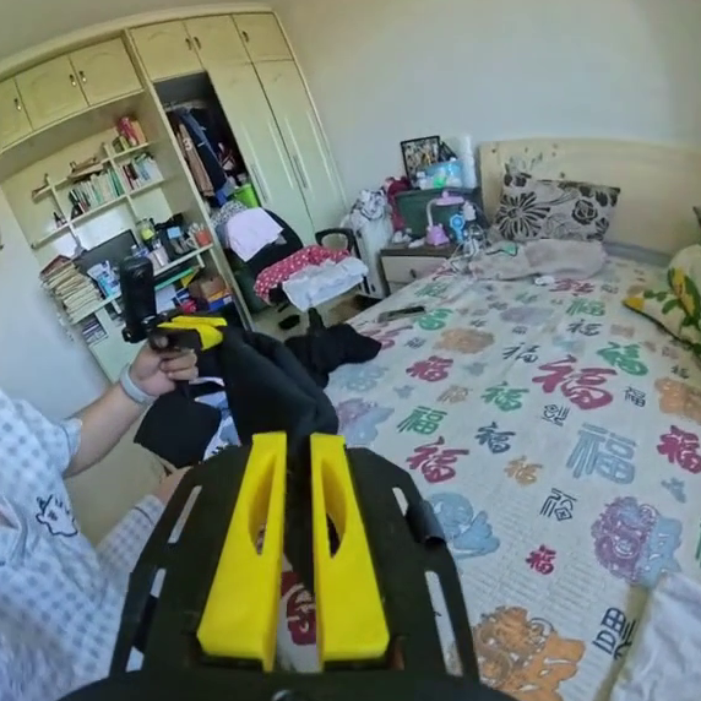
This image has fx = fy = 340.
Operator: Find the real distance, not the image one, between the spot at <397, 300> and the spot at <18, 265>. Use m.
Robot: roughly 2.78 meters
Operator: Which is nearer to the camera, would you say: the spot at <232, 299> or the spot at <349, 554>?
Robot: the spot at <349, 554>
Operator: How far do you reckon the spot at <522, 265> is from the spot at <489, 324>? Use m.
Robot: roughly 0.59 meters
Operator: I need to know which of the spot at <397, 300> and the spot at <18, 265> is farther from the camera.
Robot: the spot at <18, 265>
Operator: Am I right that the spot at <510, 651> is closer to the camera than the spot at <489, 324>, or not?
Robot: yes
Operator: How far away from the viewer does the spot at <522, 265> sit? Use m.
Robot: roughly 1.53 meters
